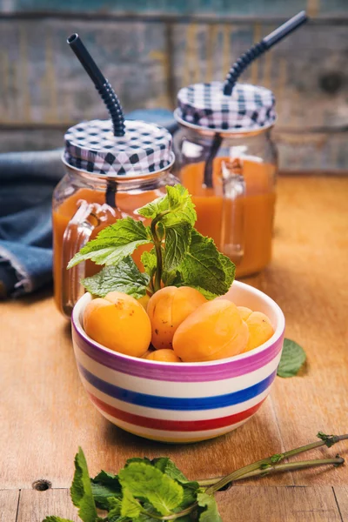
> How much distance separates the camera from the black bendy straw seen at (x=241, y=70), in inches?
approx. 34 inches
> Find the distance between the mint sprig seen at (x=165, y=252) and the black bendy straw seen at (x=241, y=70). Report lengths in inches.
approx. 10 inches
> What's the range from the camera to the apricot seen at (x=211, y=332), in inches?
approx. 25 inches
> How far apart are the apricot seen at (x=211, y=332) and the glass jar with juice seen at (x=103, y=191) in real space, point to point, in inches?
approx. 7 inches
